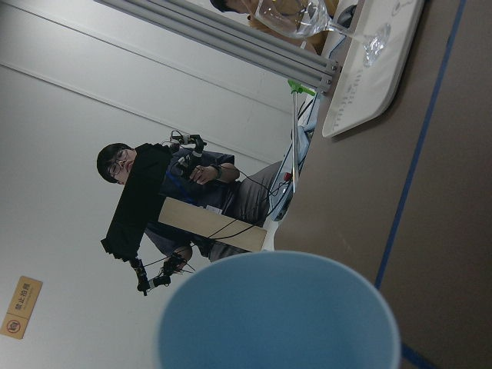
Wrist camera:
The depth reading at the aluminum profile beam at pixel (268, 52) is 72.2 centimetres.
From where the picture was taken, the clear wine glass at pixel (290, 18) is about 52.0 centimetres away.
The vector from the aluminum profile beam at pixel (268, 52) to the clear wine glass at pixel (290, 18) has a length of 20.4 centimetres.
